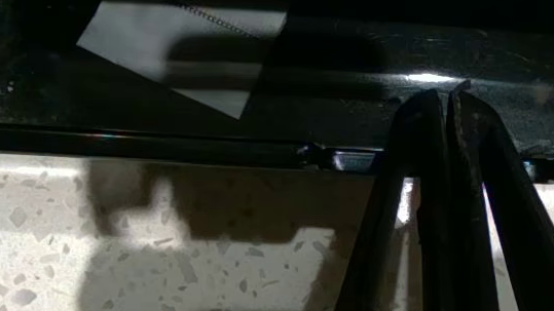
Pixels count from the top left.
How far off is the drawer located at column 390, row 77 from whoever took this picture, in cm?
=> Approximately 15.4 centimeters.
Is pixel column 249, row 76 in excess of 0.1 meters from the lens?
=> yes
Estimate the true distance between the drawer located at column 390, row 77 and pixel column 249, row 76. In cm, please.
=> Estimated: 3.2 centimeters.
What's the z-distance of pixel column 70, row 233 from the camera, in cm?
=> Pixel column 70, row 233 sits about 17.0 centimeters away.
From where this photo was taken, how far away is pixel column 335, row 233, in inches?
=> 6.4 inches from the camera.
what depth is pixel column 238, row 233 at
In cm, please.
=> Looks like 16.6 centimeters.
